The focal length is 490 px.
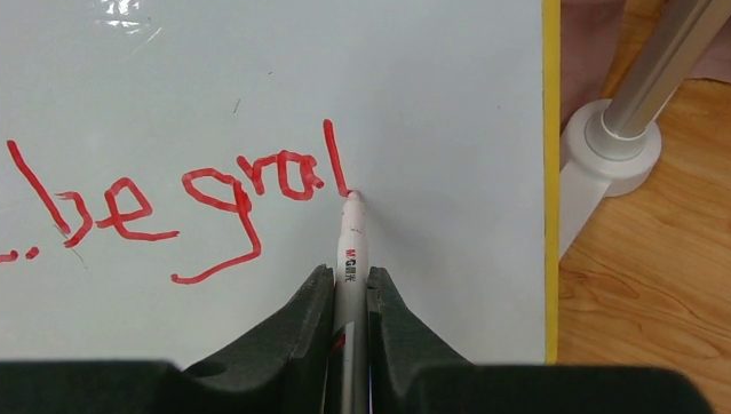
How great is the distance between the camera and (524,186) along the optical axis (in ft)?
0.620

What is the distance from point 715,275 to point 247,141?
0.285 metres

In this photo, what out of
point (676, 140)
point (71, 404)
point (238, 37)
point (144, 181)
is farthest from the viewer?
point (676, 140)

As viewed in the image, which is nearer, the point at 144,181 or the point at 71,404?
the point at 71,404

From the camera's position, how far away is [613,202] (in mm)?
315

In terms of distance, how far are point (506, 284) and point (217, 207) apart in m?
0.125

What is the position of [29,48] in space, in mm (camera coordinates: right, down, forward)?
(-106, -50, 156)

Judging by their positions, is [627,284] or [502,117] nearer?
[502,117]

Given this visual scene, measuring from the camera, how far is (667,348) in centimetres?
27.9

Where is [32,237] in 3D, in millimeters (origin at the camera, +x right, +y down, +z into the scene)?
(-128, 12, 189)

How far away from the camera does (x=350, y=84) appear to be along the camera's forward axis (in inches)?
6.65

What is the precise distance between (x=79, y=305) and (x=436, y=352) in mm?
178

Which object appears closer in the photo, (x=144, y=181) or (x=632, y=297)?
(x=144, y=181)

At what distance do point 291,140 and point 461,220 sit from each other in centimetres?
7.3

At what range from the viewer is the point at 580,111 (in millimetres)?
309

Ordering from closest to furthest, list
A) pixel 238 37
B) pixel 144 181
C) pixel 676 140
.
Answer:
1. pixel 238 37
2. pixel 144 181
3. pixel 676 140

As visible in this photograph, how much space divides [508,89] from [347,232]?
75 millimetres

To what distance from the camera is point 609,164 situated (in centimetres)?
29.4

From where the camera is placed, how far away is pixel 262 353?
8.3 cm

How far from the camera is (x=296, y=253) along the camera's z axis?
0.656 ft

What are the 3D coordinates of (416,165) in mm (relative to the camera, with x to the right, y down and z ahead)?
(19, -15, 184)

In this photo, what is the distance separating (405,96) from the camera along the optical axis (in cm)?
17.2

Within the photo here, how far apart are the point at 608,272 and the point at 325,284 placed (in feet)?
0.770
